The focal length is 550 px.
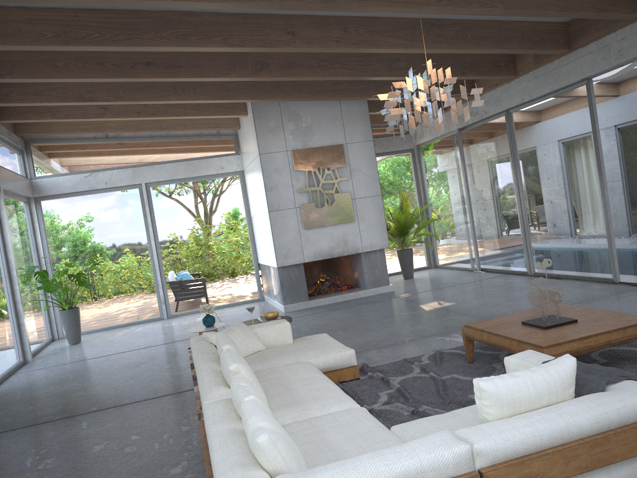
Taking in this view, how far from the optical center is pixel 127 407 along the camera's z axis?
514 cm

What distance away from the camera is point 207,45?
6.06m

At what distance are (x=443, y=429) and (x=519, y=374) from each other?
586 millimetres

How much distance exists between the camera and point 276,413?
3391 millimetres

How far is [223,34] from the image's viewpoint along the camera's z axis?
6.11m

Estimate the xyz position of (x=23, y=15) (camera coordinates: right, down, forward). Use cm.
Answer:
(-299, -227, 559)

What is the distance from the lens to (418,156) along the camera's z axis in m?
12.2

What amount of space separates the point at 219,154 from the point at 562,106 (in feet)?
20.9

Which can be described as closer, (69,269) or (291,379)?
(291,379)

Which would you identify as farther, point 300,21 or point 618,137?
point 618,137

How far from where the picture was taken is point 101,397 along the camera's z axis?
222 inches

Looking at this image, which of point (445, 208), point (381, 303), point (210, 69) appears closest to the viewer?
point (210, 69)

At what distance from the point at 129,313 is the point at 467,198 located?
270 inches

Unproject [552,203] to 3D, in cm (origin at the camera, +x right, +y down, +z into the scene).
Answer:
(354, -54, 834)

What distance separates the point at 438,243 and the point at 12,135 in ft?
27.7

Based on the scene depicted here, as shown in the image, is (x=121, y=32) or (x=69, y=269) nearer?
(x=121, y=32)

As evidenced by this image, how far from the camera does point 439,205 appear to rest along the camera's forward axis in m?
11.6

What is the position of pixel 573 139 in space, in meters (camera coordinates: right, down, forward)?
(3.57, -1.39, 7.71)

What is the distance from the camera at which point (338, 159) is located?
31.1 ft

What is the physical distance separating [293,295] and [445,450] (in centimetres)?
742

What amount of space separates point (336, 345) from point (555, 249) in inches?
195

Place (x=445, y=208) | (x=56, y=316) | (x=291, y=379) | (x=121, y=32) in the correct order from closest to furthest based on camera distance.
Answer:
(x=291, y=379)
(x=121, y=32)
(x=56, y=316)
(x=445, y=208)

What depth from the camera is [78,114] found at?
29.2 ft
